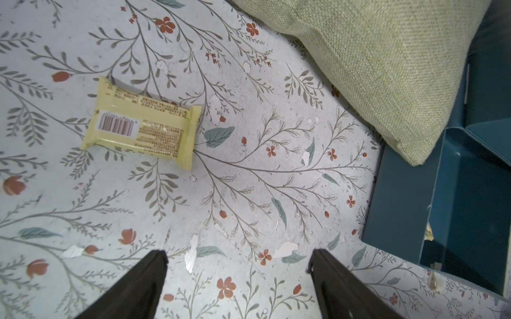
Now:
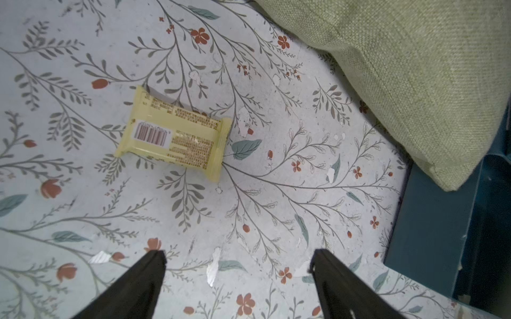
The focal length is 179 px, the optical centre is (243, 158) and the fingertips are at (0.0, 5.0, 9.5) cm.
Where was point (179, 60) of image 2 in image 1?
[144, 50]
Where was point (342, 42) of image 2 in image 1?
[303, 24]
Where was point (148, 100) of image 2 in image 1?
[112, 90]
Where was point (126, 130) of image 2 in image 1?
[91, 122]
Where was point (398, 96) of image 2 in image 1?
[359, 75]
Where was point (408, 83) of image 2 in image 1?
[367, 62]
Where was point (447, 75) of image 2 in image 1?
[400, 51]
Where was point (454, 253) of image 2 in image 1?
[422, 223]
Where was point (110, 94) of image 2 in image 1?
[72, 87]
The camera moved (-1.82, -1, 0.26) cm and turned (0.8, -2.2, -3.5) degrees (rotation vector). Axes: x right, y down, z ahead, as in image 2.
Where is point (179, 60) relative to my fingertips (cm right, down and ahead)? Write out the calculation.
In image 1: (144, 50)
Lens distortion: small
Corrected for the turn = (144, 50) rotated by (-0.8, 2.2, 3.5) degrees = (160, 50)
Parallax in x = 160 - 179 = -19 px
Pixels from centre = 160 - 243 = -83 px
Depth = (focal length * move right - pixels from centre * move ahead) / parallax = (179 * (-1.82) - (-83) * 0.26) / (-19) = (-325.78 - (-21.58)) / (-19) = -304.2 / (-19) = 16.0 cm
Right of the camera: about -5.7 cm
Down from the camera: about -8.1 cm
Offset = (right, down, depth) - fingertips = (-5.7, -8.1, 16.0) - (0.0, 5.0, 9.5) = (-5.7, -13.1, 6.5) cm
Between the fingers? no
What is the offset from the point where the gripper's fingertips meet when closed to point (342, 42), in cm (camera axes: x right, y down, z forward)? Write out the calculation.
In image 1: (303, 24)
Lens distortion: small
Corrected for the turn = (303, 24) rotated by (-0.8, 2.2, 3.5) degrees = (318, 30)
Parallax in x = 318 - 342 = -24 px
Pixels from centre = 318 - 243 = 75 px
Depth = (focal length * move right - pixels from centre * move ahead) / parallax = (179 * (-1.82) - 75 * 0.26) / (-24) = (-325.78 - 19.5) / (-24) = -345.28 / (-24) = 14.4 cm
Right of the camera: about 8.1 cm
Down from the camera: about -8.8 cm
Offset = (right, down, depth) - fingertips = (8.1, -8.8, 14.4) - (0.0, 5.0, 9.5) = (8.1, -13.8, 4.9) cm
Between the fingers? no
